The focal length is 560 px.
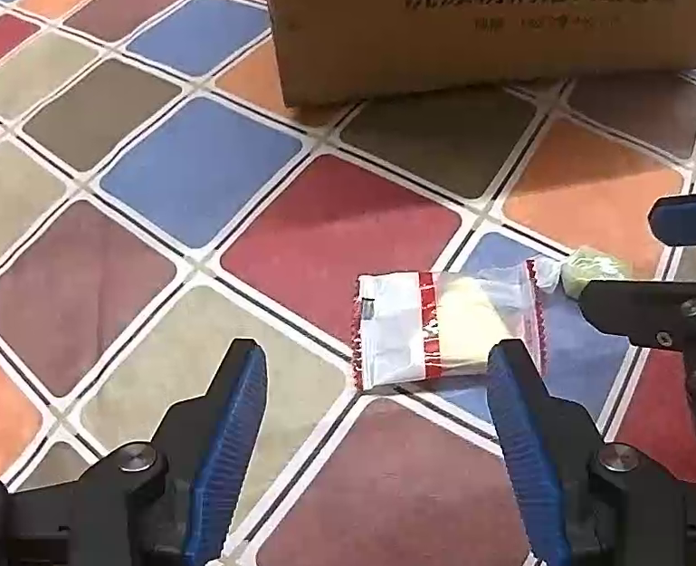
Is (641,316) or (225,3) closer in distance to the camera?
(641,316)

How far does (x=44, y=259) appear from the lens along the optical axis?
20.6 centimetres

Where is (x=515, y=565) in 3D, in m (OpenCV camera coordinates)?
(0.047, 0.085, 0.144)

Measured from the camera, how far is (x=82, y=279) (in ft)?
0.657

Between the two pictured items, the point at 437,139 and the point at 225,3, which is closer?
the point at 437,139

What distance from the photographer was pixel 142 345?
0.186m

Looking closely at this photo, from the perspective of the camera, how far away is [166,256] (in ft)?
0.670

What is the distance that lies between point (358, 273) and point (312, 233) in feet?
0.081

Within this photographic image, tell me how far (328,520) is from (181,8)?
0.288m

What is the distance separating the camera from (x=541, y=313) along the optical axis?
0.583 ft

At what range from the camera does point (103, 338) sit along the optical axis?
18.8cm

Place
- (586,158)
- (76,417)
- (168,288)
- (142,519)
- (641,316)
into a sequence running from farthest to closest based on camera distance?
1. (586,158)
2. (168,288)
3. (76,417)
4. (641,316)
5. (142,519)

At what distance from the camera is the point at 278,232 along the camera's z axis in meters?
0.208

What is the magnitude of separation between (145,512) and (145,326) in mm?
123

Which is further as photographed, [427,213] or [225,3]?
[225,3]

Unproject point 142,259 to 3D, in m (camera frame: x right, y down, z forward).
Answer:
(-0.079, -0.008, 0.204)

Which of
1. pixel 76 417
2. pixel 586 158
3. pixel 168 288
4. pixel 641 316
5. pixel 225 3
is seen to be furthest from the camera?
pixel 225 3

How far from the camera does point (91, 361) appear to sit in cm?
18.3

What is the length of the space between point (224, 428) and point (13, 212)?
0.622 ft

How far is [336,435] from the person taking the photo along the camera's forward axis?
0.168m

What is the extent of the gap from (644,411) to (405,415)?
3.18 inches

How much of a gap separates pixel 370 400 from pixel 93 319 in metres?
0.105

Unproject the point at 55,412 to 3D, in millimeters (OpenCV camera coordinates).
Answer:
(-102, 48, 173)
